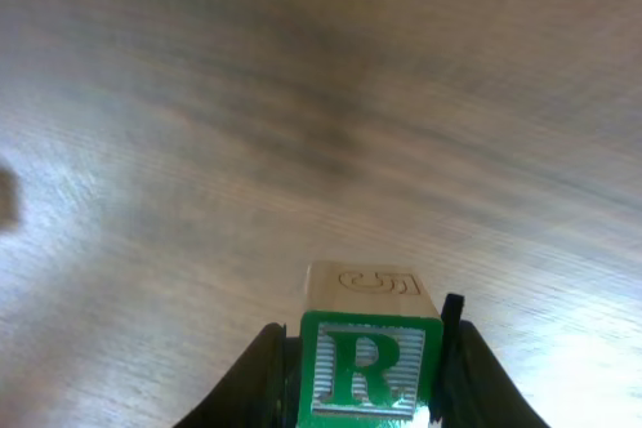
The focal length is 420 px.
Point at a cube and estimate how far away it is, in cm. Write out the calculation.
Position in the image: (371, 325)
Edge pixels: (303, 344), (439, 348)
Size in the image = sqrt((439 - 303)^2 + (348 - 344)^2) = 136 px
True size ≈ 2.6 cm
Distance = focal length * true size / size in the image = 420 * 2.6 / 136 = 8.0 cm
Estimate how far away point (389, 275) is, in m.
0.10
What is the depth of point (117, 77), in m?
0.16
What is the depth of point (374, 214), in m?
0.16
